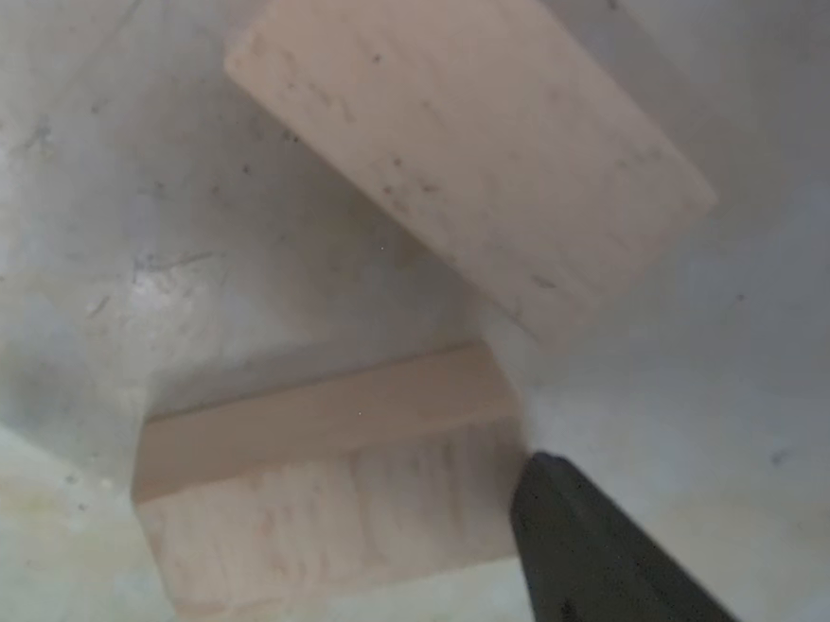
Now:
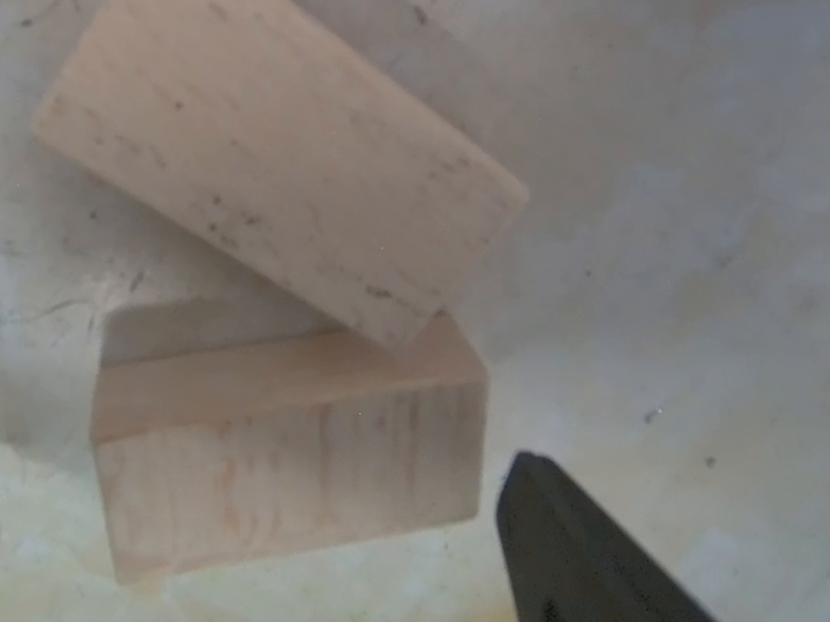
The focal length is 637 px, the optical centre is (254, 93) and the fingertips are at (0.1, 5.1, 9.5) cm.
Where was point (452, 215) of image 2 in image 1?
[634, 209]
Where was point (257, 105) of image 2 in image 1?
[455, 68]
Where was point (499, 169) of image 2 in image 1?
[689, 167]
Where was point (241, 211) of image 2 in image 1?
[419, 177]
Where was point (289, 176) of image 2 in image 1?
[474, 146]
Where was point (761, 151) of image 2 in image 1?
out of view
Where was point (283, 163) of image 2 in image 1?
[470, 132]
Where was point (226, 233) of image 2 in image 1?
[400, 197]
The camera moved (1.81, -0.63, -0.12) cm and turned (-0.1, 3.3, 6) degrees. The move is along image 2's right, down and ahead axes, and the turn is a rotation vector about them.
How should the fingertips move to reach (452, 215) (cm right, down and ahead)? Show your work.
In image 1: (634, 209)
Lens distortion: small
Without the rotation = (634, 209) rotated by (0.1, -3.3, -6) degrees = (595, 167)
Parallax in x = 595 − 452 = 143 px
Pixels from centre = 595 − 254 = 341 px
Depth = (focal length × move right − pixels from centre × move ahead) / parallax = (637 × 1.81 − 341 × (-0.12)) / 143 = (1152.97 − (-40.92)) / 143 = 1193.89 / 143 = 8.3 cm
Right of the camera = (x − centre x) × depth / focal length = (452 − 254) × 8.3 / 637 = 2.6 cm
Down from the camera = (y − centre y) × depth / focal length = (215 − 93) × 8.3 / 637 = 1.6 cm
From the fingertips = (right, down, depth) − fingertips = (2.6, 1.6, 8.3) − (0.1, 5.1, 9.5) = (2.5, -3.5, -1.2) cm
If I closed now, would that point be between the fingertips? no
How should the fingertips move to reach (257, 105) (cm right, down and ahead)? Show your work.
In image 1: (455, 68)
Lens distortion: small
Without the rotation = (455, 68) rotated by (0.1, -3.3, -6) degrees = (412, 49)
Parallax in x = 412 − 257 = 155 px
Pixels from centre = 412 − 254 = 158 px
Depth = (focal length × move right − pixels from centre × move ahead) / parallax = (637 × 1.81 − 158 × (-0.12)) / 155 = (1152.97 − (-18.96)) / 155 = 1171.93 / 155 = 7.6 cm
Right of the camera = (x − centre x) × depth / focal length = (257 − 254) × 7.6 / 637 = 0.0 cm
Down from the camera = (y − centre y) × depth / focal length = (105 − 93) × 7.6 / 637 = 0.1 cm
From the fingertips = (right, down, depth) − fingertips = (0.0, 0.1, 7.6) − (0.1, 5.1, 9.5) = (-0.1, -5.0, -1.9) cm
If I closed now, would that point be between the fingertips? no
